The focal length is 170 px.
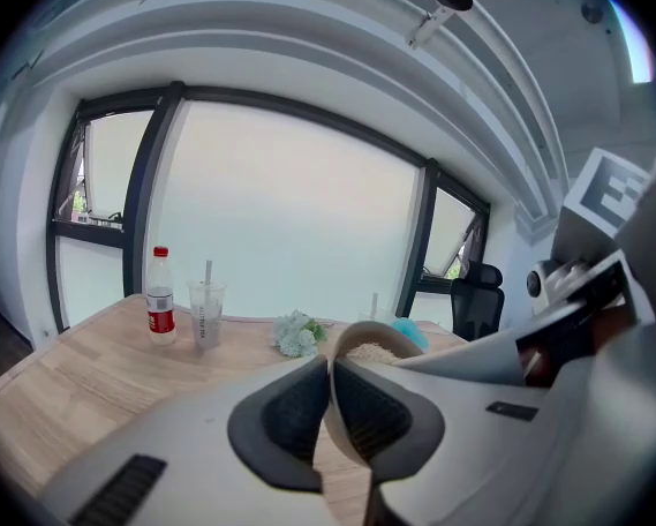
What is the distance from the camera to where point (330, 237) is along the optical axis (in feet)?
3.153

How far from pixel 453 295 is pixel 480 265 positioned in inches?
12.96

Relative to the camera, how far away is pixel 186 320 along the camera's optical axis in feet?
1.351

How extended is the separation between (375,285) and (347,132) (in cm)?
96.0

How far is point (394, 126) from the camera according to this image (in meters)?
0.795

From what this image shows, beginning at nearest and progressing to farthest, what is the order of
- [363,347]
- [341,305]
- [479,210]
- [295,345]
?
[363,347]
[295,345]
[341,305]
[479,210]

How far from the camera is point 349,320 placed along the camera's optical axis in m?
1.089

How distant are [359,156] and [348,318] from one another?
3.323 ft

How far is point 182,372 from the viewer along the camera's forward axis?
243mm

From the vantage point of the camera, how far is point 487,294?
961 millimetres

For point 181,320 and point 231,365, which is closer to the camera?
point 231,365

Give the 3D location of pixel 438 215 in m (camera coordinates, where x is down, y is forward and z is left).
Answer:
(-0.407, 1.303, -0.934)

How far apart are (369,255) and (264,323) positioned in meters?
0.745

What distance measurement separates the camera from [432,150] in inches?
35.69

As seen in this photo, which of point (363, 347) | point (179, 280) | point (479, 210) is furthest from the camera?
point (479, 210)

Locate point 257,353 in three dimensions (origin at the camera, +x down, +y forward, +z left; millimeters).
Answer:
(222, 379, 172)

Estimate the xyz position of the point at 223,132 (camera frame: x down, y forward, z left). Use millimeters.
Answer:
(-681, 692, 539)

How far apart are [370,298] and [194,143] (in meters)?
1.365

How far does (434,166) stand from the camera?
101.9 cm

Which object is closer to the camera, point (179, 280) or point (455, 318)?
point (179, 280)

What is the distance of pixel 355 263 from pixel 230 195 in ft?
2.570

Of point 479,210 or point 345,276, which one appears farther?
point 479,210

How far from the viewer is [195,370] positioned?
0.854 ft
